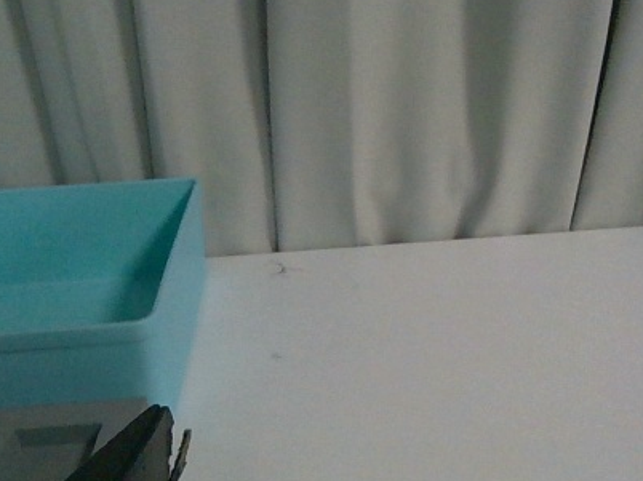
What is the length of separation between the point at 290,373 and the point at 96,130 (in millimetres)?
288

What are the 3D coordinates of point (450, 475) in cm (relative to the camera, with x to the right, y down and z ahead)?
(8.7, 15.9, 42.0)

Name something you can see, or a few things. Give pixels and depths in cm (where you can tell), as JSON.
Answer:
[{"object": "square-recess cube", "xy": [24, 461], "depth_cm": 36.2}, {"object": "blue box", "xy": [2, 358]}]

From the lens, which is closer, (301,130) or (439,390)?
(439,390)

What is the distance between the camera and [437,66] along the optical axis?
1.996 feet

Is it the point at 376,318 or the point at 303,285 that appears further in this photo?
the point at 303,285

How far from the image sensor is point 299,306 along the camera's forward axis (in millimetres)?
607

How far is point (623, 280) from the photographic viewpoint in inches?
24.44

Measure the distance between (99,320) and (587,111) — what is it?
1.666 feet

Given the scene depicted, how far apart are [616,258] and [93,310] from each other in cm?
53.1

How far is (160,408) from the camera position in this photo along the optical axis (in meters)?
0.099

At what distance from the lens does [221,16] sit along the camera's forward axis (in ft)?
1.876

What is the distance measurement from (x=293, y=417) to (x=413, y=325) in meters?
0.154

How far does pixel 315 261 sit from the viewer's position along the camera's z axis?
68.0 centimetres

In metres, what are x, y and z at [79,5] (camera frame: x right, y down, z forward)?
(-0.198, -0.193, 0.539)

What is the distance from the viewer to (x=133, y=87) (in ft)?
1.948

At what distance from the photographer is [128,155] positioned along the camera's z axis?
0.621m

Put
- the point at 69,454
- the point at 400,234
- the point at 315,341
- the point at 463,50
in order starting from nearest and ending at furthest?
the point at 69,454, the point at 315,341, the point at 463,50, the point at 400,234
